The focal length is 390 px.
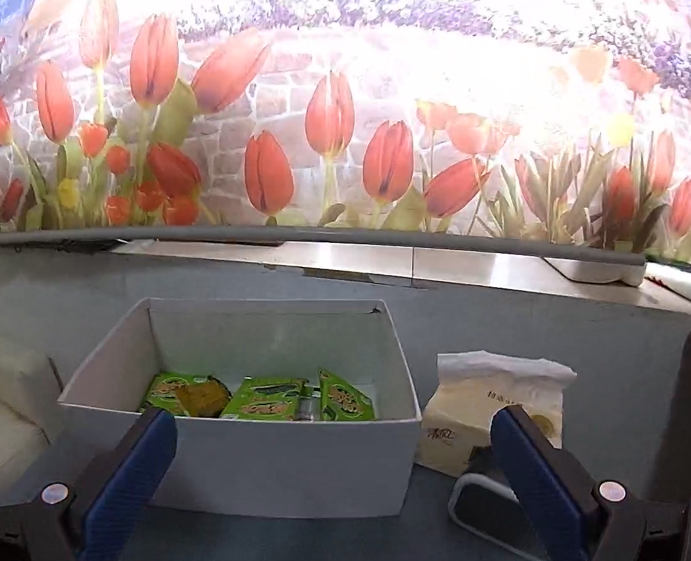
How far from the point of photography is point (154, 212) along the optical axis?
481mm

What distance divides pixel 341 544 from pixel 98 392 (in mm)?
260

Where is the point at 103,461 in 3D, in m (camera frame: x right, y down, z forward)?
(-0.058, 0.043, 0.072)

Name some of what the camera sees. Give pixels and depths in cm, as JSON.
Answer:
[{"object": "tissue pack", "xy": [469, 402], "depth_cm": 33.0}, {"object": "white open box", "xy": [287, 469], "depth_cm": 26.5}]

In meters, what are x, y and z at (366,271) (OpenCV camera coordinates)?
(0.027, -0.011, 0.501)

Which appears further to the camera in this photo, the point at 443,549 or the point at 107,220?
the point at 107,220

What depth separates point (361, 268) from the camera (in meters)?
0.510

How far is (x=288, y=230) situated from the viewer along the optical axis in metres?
0.472

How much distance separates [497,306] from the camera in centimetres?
47.9

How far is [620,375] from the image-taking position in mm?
474

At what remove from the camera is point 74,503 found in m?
0.056

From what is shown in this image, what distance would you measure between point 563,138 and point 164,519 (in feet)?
1.953

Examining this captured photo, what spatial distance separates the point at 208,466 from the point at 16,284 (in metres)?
0.745

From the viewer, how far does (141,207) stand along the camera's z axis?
48.0 centimetres

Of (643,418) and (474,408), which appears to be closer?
(474,408)

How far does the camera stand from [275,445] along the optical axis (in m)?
0.254

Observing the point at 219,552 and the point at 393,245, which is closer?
the point at 219,552

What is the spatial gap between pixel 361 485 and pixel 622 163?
0.496 meters
